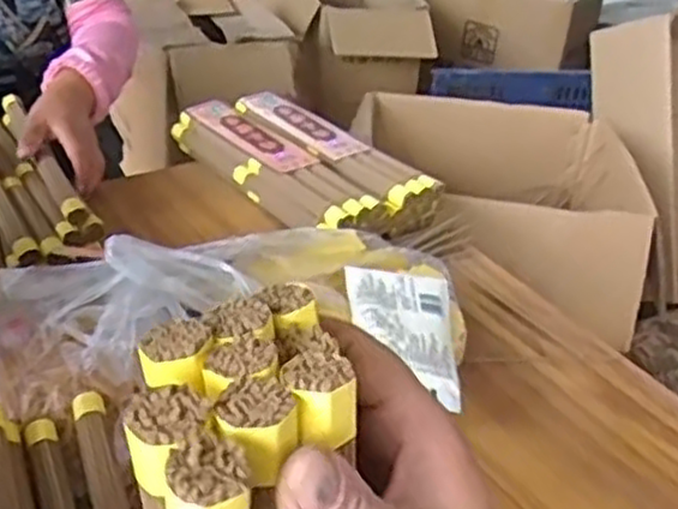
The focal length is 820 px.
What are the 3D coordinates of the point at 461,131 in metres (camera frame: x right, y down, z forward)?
(0.224, -0.225, 1.508)

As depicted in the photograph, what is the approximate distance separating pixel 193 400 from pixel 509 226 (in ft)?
2.954

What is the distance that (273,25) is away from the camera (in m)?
1.788

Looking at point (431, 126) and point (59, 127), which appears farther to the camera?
point (431, 126)

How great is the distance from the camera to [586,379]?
73.4cm

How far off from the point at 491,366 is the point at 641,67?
88.9cm

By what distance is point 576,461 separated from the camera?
651 millimetres

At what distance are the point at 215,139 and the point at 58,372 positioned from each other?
0.420 metres

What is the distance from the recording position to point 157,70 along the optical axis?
1512 mm

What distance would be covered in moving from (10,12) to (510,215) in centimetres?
69.4

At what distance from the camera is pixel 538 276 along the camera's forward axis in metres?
1.087

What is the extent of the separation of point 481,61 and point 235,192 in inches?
53.23

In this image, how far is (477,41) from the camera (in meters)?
2.120

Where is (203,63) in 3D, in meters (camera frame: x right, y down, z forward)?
(-0.246, -0.348, 1.495)

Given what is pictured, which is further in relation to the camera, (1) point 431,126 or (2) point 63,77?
(1) point 431,126

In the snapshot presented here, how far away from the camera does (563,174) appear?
145.5 centimetres

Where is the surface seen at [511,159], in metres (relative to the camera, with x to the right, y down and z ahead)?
(0.312, -0.172, 1.490)

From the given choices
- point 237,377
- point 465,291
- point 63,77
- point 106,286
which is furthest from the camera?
point 63,77

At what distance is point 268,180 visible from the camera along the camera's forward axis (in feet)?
3.031

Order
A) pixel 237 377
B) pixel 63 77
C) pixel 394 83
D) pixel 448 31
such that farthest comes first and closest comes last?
pixel 448 31 → pixel 394 83 → pixel 63 77 → pixel 237 377

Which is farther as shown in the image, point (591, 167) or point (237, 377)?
point (591, 167)

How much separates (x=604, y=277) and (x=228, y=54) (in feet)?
2.644

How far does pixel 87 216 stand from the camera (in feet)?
2.675
